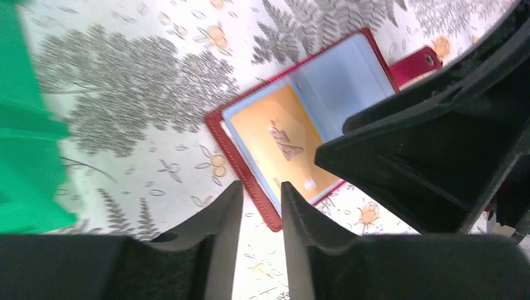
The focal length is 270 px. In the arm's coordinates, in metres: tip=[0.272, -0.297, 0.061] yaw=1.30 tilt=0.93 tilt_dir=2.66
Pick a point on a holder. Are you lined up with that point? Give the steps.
Holder: pixel (240, 153)
Going straight down, the gripper lands at: (242, 179)
Gap right in the image ≈ -0.003 m
Gap up in the image ≈ 0.020 m
Image right, in the arm's axes = (cos(yaw), sin(yaw)) = (cos(1.30), sin(1.30)) = (0.267, 0.964)
Image up, in the arm's axes = (-sin(yaw), cos(yaw)) = (-0.964, 0.267)
Move = gap right × image right + gap up × image up = -0.003 × (0.267, 0.964) + 0.020 × (-0.964, 0.267) = (-0.020, 0.002) m
Goal = tip + move = (0.272, -0.297) + (-0.020, 0.002) = (0.252, -0.295) m
Distance to move = √((-0.020)² + 0.002²) = 0.02010 m
Lined up (within 0.02 m)? 0.02010 ≥ 0.02, so no
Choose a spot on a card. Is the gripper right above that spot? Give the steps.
Card: pixel (275, 147)
Going straight down, the gripper lands at: (242, 179)
Gap right in the image ≈ 0.022 m
Gap up in the image ≈ 0.025 m
Image right, in the arm's axes = (cos(yaw), sin(yaw)) = (cos(1.30), sin(1.30)) = (0.267, 0.964)
Image up, in the arm's axes = (-sin(yaw), cos(yaw)) = (-0.964, 0.267)
Move = gap right × image right + gap up × image up = 0.022 × (0.267, 0.964) + 0.025 × (-0.964, 0.267) = (-0.018, 0.028) m
Goal = tip + move = (0.272, -0.297) + (-0.018, 0.028) = (0.254, -0.269) m
Distance to move = √((-0.018)² + 0.028²) = 0.033 m
Lined up (within 0.02 m)? 0.033 ≥ 0.02, so no
